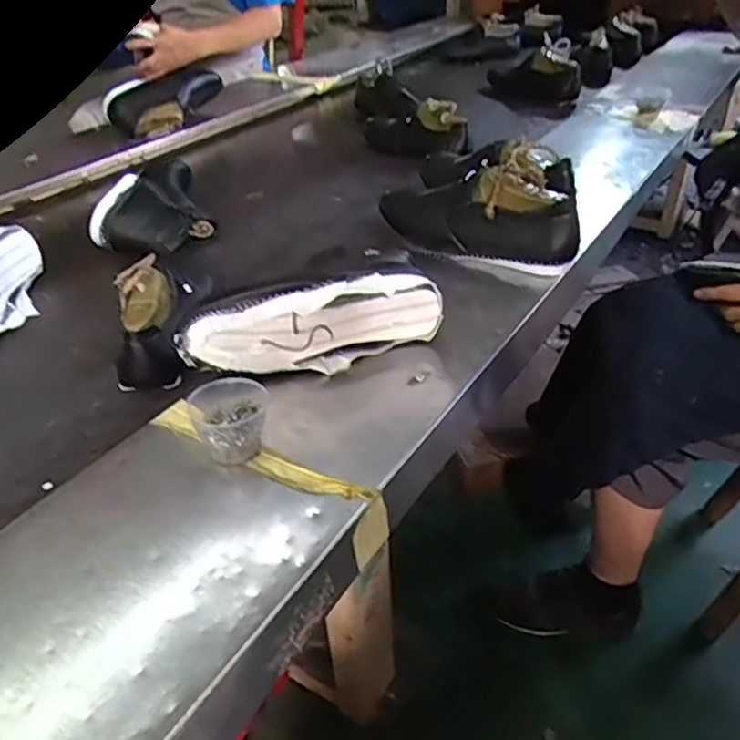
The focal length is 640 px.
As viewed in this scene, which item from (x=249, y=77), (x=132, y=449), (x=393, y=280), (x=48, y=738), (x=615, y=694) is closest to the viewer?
(x=48, y=738)

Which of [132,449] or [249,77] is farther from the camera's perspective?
[249,77]

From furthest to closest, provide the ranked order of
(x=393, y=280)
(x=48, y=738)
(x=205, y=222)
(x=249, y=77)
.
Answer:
1. (x=249, y=77)
2. (x=205, y=222)
3. (x=393, y=280)
4. (x=48, y=738)

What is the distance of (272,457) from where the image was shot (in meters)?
0.531

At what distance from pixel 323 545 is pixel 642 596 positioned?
36.45 inches

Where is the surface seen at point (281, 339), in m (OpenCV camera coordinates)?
(-0.082, -0.028, 0.598)

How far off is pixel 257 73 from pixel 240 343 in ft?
4.952

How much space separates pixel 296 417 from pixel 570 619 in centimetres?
78.6

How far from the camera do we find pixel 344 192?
1.119 metres

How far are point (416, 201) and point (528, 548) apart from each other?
0.753 m

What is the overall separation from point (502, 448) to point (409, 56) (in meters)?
1.426

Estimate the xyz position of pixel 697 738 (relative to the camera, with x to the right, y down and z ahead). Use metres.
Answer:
(0.520, 0.585, 1.024)

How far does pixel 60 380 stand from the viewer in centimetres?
70.4

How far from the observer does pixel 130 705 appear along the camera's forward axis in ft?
1.224

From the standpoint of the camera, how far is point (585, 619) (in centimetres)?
112.4

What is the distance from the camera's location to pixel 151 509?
0.493 meters

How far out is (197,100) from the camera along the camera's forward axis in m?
1.414

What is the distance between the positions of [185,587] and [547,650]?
868 mm

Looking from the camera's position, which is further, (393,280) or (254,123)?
(254,123)

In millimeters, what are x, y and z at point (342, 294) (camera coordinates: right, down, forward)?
(-25, -69, 589)

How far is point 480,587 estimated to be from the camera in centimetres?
120.2

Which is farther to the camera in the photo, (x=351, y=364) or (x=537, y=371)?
(x=537, y=371)

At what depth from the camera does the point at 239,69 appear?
1814 millimetres
